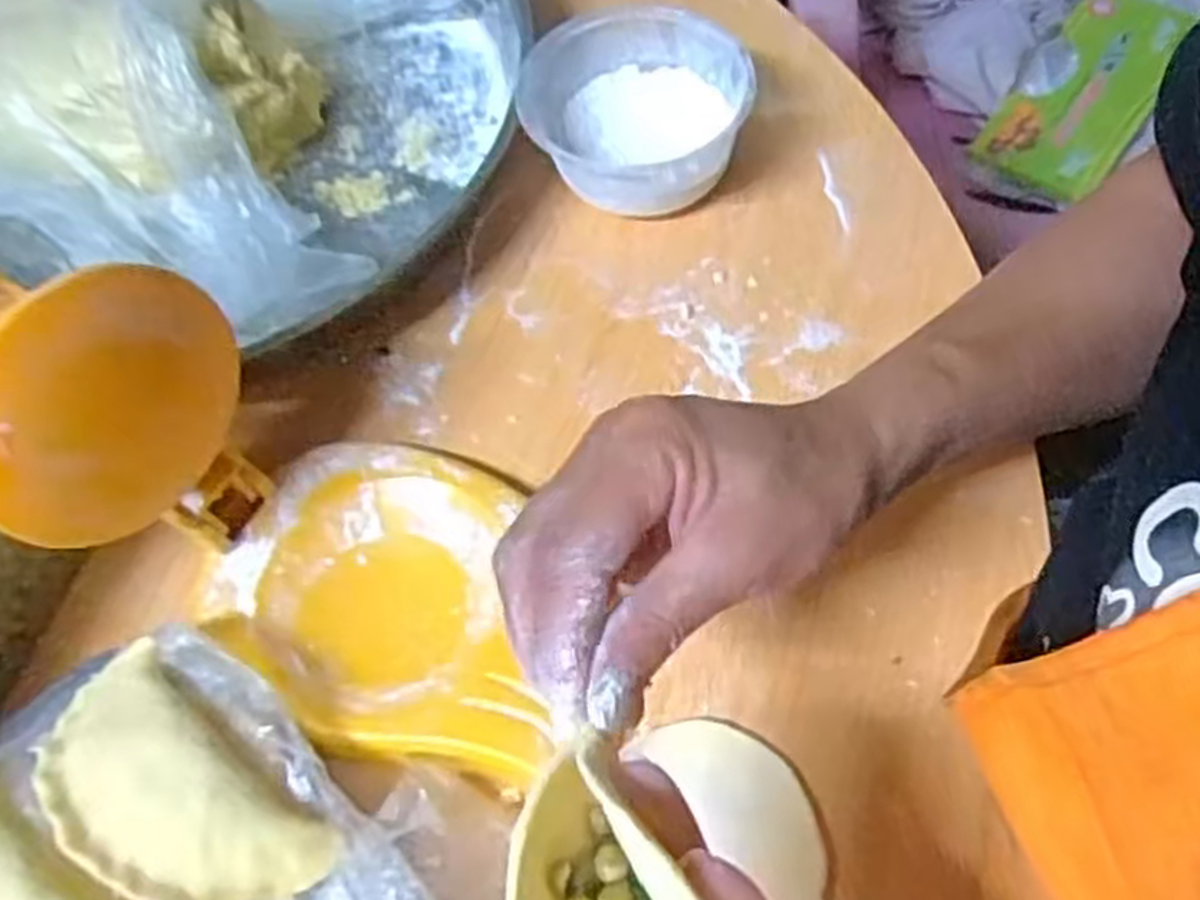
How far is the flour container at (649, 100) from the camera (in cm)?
53.6
